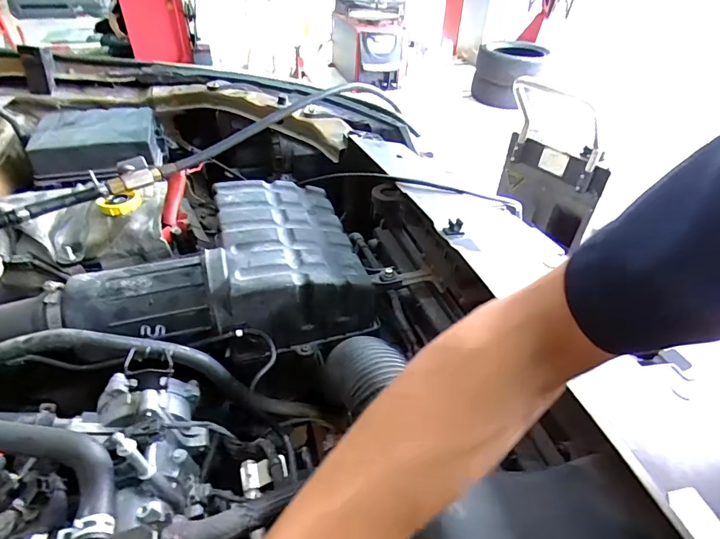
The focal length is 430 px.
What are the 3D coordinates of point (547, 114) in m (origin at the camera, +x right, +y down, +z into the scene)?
(0.536, -0.442, 1.227)

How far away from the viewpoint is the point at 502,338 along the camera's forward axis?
0.805 feet

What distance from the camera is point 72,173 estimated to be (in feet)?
2.20

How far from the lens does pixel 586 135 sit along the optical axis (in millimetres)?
1396

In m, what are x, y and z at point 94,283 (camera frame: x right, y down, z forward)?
(-0.293, 0.016, 0.475)

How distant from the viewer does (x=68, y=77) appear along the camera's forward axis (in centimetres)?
78.9

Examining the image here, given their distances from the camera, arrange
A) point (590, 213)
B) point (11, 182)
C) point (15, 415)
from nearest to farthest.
point (15, 415) < point (11, 182) < point (590, 213)

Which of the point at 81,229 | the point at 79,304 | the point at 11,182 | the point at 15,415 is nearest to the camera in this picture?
the point at 15,415

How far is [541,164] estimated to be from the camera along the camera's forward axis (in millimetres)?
1279

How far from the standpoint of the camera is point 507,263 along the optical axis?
0.69 meters

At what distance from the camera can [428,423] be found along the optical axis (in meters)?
0.23

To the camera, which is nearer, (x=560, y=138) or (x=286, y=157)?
(x=286, y=157)

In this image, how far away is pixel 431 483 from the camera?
0.23m

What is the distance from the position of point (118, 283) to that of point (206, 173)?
0.34 metres

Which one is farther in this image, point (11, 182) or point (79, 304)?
point (11, 182)

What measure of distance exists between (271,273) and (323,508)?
0.33 meters

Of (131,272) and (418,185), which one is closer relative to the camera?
(131,272)

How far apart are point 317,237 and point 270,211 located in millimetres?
81

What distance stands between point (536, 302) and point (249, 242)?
39.3 centimetres

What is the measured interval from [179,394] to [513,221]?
53.8 cm

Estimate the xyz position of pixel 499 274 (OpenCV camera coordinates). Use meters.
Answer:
(0.221, 0.008, 0.681)

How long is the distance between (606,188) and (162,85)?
1.12m

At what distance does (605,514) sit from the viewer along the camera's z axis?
31.3 centimetres
